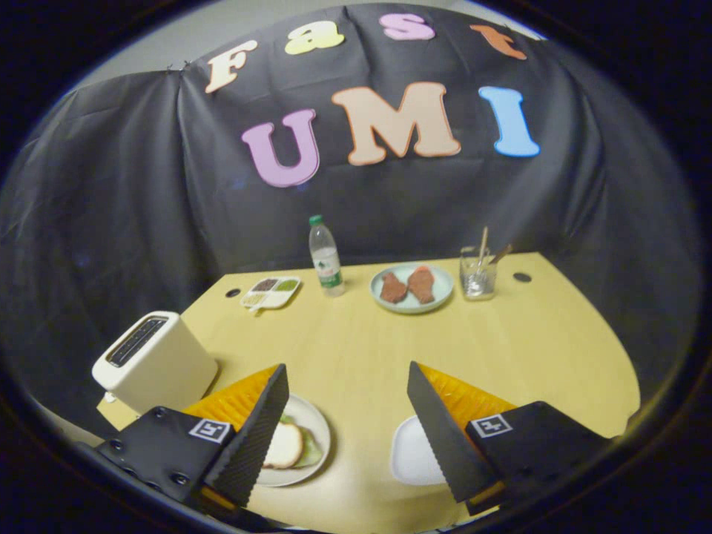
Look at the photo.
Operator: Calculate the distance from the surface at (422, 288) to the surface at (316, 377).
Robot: 0.35 meters.
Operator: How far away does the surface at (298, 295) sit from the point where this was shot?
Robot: 0.65 meters.
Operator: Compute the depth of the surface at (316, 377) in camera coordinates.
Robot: 0.37 meters.
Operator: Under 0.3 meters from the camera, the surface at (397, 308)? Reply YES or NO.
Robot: NO.
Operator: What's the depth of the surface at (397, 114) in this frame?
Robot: 0.57 meters.
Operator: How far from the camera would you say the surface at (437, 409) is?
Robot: 0.09 meters.
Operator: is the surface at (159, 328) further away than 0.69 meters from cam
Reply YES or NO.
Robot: NO.
